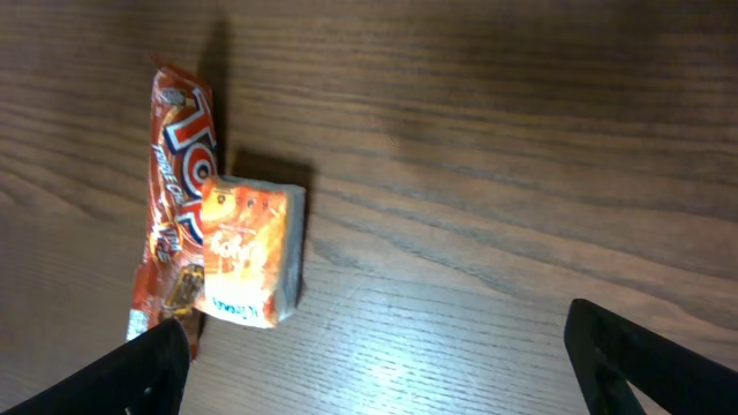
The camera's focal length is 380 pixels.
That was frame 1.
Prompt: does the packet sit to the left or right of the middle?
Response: left

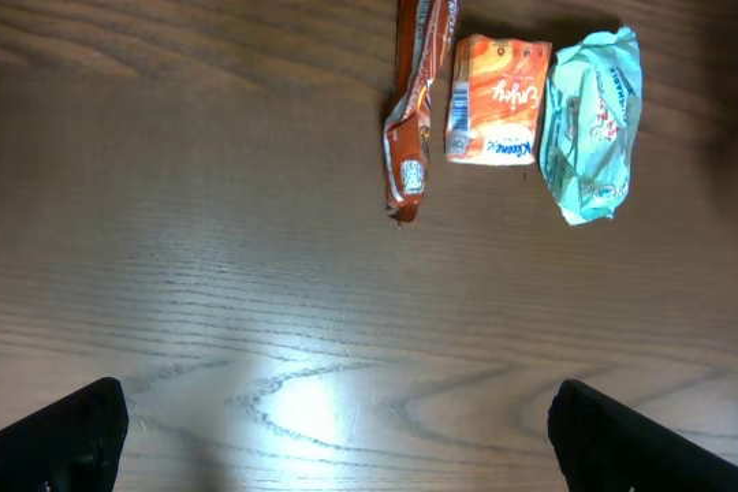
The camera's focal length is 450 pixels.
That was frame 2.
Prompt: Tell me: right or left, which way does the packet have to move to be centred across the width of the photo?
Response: left

